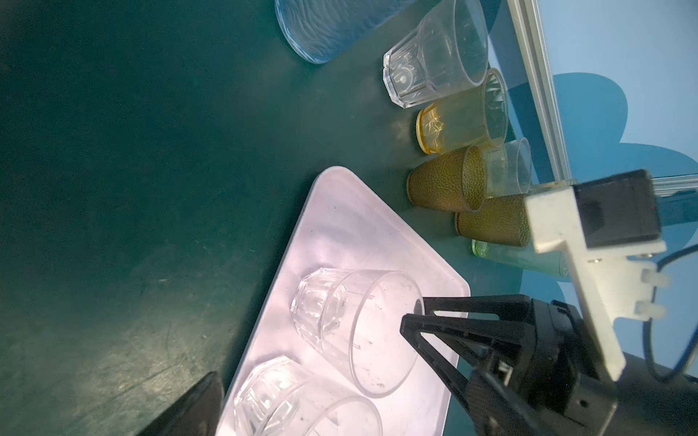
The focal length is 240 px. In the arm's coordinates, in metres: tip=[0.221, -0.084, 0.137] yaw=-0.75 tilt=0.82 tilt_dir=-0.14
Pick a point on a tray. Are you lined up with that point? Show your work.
Tray: at (350, 232)
Going straight down, the gripper lands at: (233, 305)
Gap right in the image ≈ 0.117 m
Gap up in the image ≈ 0.050 m
Image right, in the arm's axes = (cos(yaw), sin(yaw)) = (cos(-0.75), sin(-0.75)) = (0.732, -0.682)
Image up, in the arm's axes = (-sin(yaw), cos(yaw)) = (0.682, 0.732)
Move = gap right · image right + gap up · image up = 0.117 · (0.732, -0.682) + 0.050 · (0.682, 0.732) = (0.120, -0.043) m
New position = tip + move = (0.221, -0.084) + (0.120, -0.043) = (0.341, -0.127) m
Length of the move = √(0.120² + (-0.043)²) = 0.127 m
Lined up (within 0.02 m)? 0.127 ≥ 0.02, so no
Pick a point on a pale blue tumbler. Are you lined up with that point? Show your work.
Pale blue tumbler: at (323, 26)
Going straight down, the gripper lands at: (233, 305)
Gap right in the image ≈ 0.052 m
Gap up in the image ≈ 0.195 m
Image right, in the arm's axes = (cos(yaw), sin(yaw)) = (cos(-0.75), sin(-0.75)) = (0.732, -0.682)
Image up, in the arm's axes = (-sin(yaw), cos(yaw)) = (0.682, 0.732)
Move = gap right · image right + gap up · image up = 0.052 · (0.732, -0.682) + 0.195 · (0.682, 0.732) = (0.171, 0.107) m
New position = tip + move = (0.221, -0.084) + (0.171, 0.107) = (0.392, 0.023) m
Length of the move = √(0.171² + 0.107²) = 0.202 m
Lined up (within 0.02 m)? 0.202 ≥ 0.02, so no
